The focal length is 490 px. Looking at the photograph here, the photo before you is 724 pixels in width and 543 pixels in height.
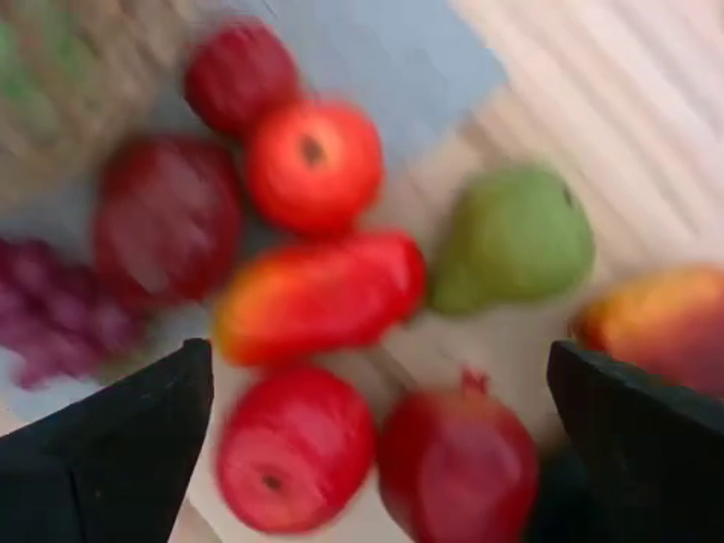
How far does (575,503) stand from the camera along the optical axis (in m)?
0.26

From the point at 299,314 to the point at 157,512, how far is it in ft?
0.51

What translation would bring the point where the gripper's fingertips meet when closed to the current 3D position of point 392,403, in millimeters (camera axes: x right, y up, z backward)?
(11, -58, -178)

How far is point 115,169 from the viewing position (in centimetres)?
22.4

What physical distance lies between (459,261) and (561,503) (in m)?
0.14

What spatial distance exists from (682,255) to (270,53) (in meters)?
0.27

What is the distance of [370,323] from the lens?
24.0cm

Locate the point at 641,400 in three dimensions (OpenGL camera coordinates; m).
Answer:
(0.045, -0.021, -0.080)

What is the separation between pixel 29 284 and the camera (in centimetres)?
23.9

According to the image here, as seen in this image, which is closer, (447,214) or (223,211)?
(223,211)

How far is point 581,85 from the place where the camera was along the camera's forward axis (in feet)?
1.00

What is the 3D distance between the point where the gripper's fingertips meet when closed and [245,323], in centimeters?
13.8

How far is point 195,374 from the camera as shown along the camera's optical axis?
0.302ft

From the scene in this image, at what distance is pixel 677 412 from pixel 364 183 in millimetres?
185

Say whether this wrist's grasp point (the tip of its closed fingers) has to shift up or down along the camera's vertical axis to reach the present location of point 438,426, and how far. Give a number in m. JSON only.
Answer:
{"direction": "down", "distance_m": 0.053}

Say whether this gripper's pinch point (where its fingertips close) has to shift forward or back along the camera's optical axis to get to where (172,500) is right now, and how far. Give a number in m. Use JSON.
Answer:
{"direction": "back", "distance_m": 0.024}

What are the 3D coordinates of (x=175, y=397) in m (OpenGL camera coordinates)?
(-0.032, -0.022, -0.083)

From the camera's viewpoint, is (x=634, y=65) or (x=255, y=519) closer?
(x=255, y=519)

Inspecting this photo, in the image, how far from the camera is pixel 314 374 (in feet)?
0.81

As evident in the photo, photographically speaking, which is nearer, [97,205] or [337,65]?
[97,205]

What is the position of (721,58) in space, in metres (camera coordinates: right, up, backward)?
(0.224, 0.133, -0.310)

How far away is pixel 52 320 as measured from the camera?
9.45 inches

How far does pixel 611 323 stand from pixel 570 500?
10.1 centimetres

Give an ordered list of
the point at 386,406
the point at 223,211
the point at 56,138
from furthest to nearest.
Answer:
1. the point at 386,406
2. the point at 223,211
3. the point at 56,138

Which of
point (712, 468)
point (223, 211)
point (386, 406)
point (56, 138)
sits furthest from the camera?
point (386, 406)

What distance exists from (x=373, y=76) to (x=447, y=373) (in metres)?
0.18

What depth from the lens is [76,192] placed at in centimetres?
28.5
